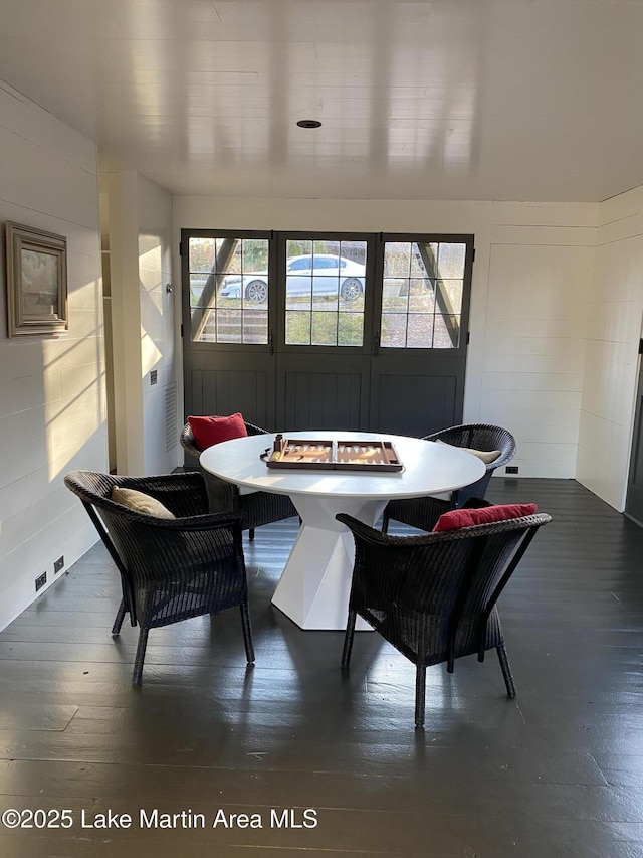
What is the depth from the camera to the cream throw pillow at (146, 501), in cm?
261.1
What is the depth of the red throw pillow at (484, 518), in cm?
224.2
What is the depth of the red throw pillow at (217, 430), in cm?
385.9
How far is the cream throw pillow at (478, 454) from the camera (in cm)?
367.2
